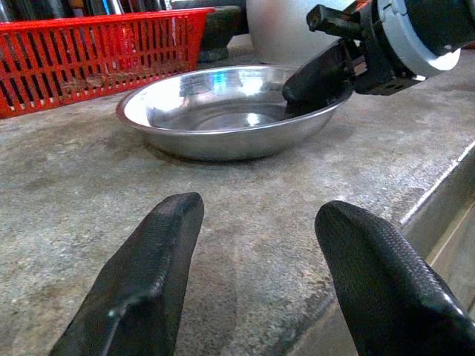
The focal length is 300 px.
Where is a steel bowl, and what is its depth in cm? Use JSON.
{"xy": [221, 114], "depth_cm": 26.7}
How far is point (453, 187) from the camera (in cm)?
18.1
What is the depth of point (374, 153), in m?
0.191
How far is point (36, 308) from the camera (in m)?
0.104
